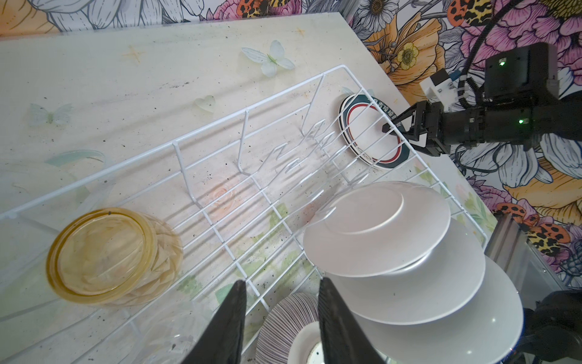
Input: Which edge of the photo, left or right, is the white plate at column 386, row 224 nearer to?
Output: right
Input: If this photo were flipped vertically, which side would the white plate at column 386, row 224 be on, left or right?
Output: right
